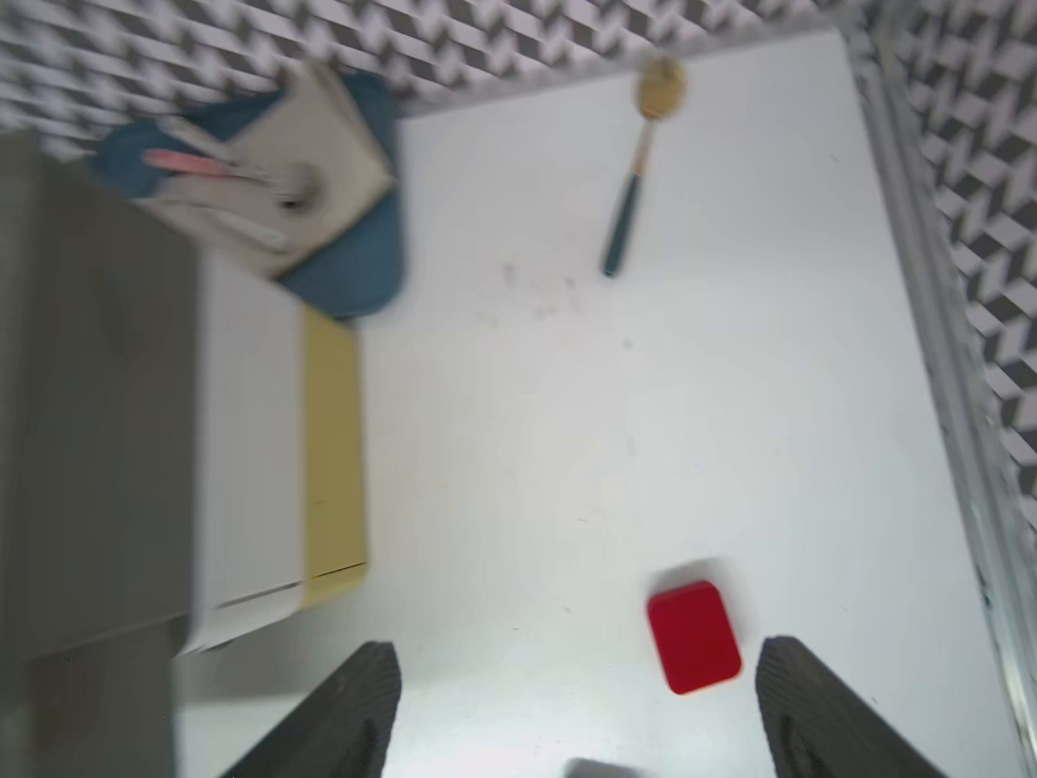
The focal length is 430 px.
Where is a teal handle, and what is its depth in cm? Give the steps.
Position in the image: (616, 252)
Endpoints: (609, 276), (636, 174)
Apparent size = √((636 - 609)² + (276 - 174)²) = 106 px
True size ≈ 8.9 cm
Distance from the camera = focal length · true size / apparent size = 430 · 8.9 / 106 = 36.1 cm
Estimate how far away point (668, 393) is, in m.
0.345
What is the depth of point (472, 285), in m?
0.377
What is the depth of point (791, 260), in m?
0.354
